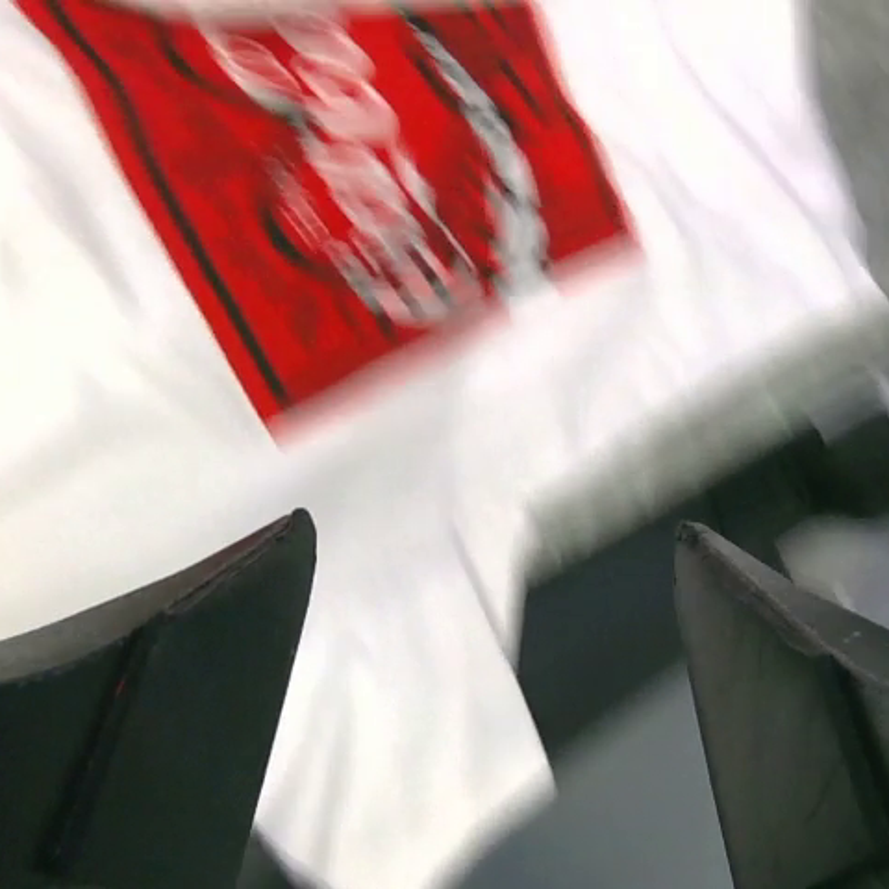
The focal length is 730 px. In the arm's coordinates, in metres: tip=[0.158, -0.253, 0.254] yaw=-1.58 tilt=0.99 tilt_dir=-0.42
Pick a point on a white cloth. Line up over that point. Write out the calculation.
White cloth: at (102, 452)
Going straight down, the gripper lands at: (254, 479)
Error right in the image: about -0.065 m
Error up in the image: about 0.012 m
Image right, in the arm's axes = (cos(yaw), sin(yaw)) = (cos(-1.58), sin(-1.58)) = (-0.009, -1.000)
Image up, in the arm's axes = (-sin(yaw), cos(yaw)) = (1.000, -0.009)
Move = error right * image right + error up * image up = -0.065 * (-0.009, -1.000) + 0.012 * (1.000, -0.009) = (0.013, 0.065) m
Target = tip + move = (0.158, -0.253) + (0.013, 0.065) = (0.171, -0.188) m
Distance to move = sqrt(0.013^2 + 0.065^2) = 0.066 m
Lined up before moving (within 0.02 m)? 0.066 >= 0.02, so no
